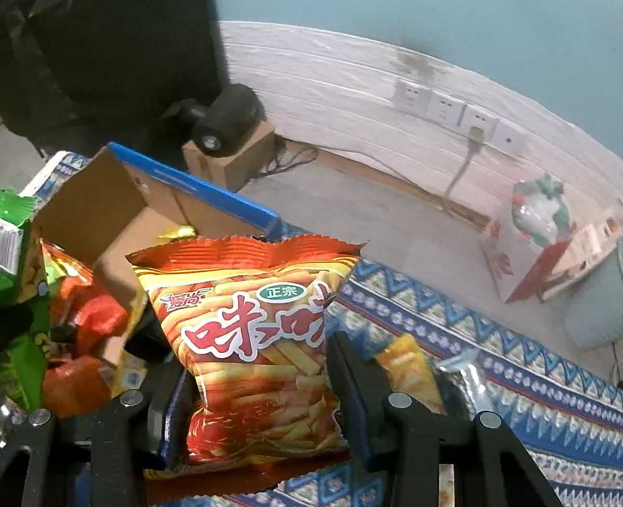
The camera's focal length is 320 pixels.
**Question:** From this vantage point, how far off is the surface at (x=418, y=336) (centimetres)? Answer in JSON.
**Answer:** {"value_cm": 29.3}

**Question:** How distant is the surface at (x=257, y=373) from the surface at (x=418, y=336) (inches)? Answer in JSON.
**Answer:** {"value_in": 9.8}

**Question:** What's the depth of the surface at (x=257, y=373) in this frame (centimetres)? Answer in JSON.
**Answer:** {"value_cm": 8.0}

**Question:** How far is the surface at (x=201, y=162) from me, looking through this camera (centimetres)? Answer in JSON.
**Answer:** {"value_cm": 82.0}

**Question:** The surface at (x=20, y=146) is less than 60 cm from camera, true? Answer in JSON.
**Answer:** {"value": false}

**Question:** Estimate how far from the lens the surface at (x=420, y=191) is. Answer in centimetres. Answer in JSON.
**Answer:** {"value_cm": 87.4}

